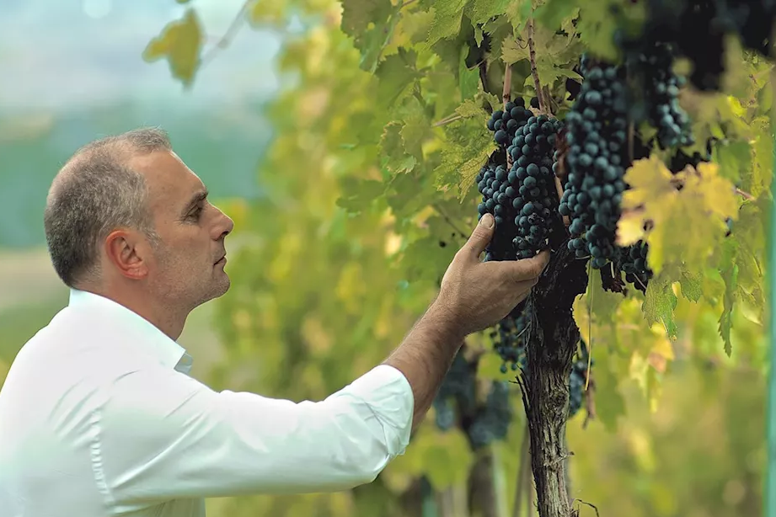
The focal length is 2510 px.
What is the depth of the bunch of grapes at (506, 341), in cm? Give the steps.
Endpoints: (520, 303), (514, 371)
True size ≈ 8.6 cm
Size in the image = √((520 - 514)² + (371 - 303)²) = 68 px
Distance = focal length × true size / size in the image = 2510 × 8.6 / 68 = 317.4 cm
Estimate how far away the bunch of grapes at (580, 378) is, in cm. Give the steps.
Endpoints: (579, 340), (577, 413)
True size ≈ 9.6 cm
Size in the image = √((579 - 577)² + (413 - 340)²) = 73 px
Distance = focal length × true size / size in the image = 2510 × 9.6 / 73 = 330.1 cm
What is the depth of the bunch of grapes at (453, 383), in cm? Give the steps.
Endpoints: (474, 354), (440, 430)
True size ≈ 13.3 cm
Size in the image = √((474 - 440)² + (430 - 354)²) = 83 px
Distance = focal length × true size / size in the image = 2510 × 13.3 / 83 = 402.2 cm
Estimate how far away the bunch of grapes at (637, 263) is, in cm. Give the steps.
Endpoints: (633, 243), (642, 292)
True size ≈ 5.5 cm
Size in the image = √((642 - 633)² + (292 - 243)²) = 50 px
Distance = focal length × true size / size in the image = 2510 × 5.5 / 50 = 276.1 cm
